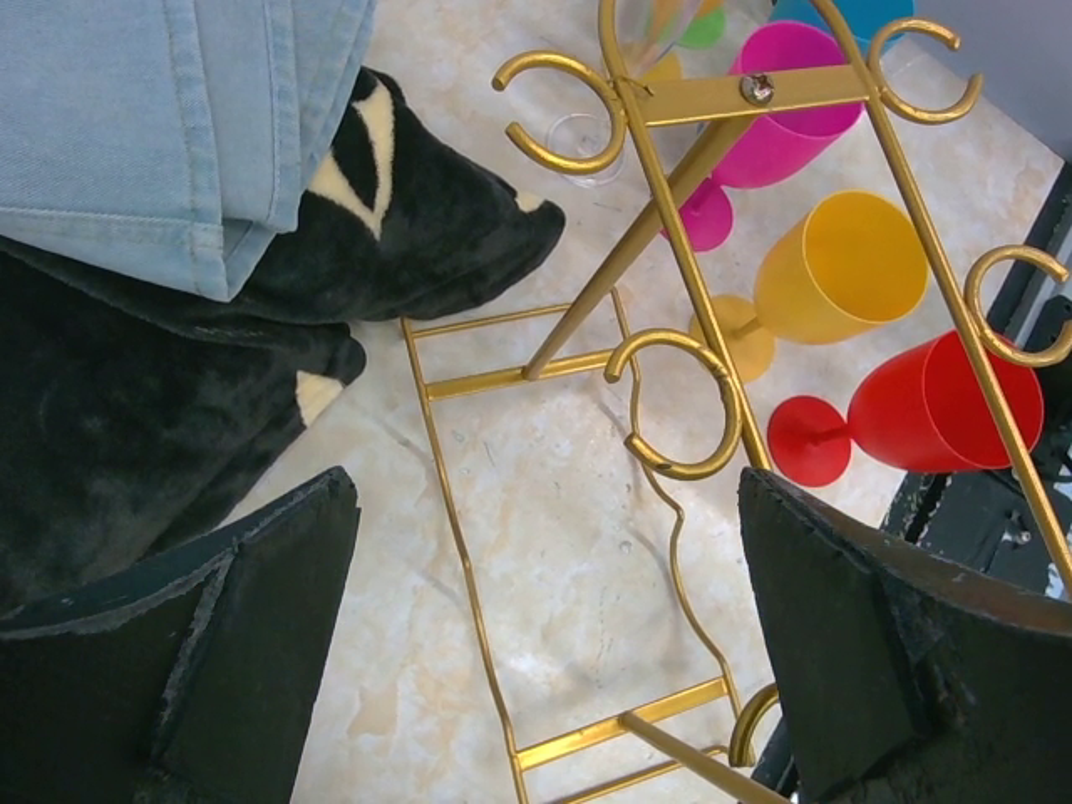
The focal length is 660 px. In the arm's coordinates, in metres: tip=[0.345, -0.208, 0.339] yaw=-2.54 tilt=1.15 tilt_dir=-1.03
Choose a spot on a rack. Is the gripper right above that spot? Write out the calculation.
Rack: pixel (727, 101)
Spot straight below the gripper: (487, 556)
Error right in the image: about 0.046 m
Error up in the image: about 0.103 m
Image right, in the arm's axes = (cos(yaw), sin(yaw)) = (cos(-2.54), sin(-2.54)) = (-0.824, -0.566)
Image up, in the arm's axes = (-sin(yaw), cos(yaw)) = (0.566, -0.824)
Move = error right * image right + error up * image up = 0.046 * (-0.824, -0.566) + 0.103 * (0.566, -0.824) = (0.020, -0.111) m
New position = tip + move = (0.345, -0.208) + (0.020, -0.111) = (0.365, -0.319) m
Length of the move = sqrt(0.020^2 + (-0.111)^2) = 0.113 m
Lined up (within 0.02 m)? 0.113 >= 0.02, so no
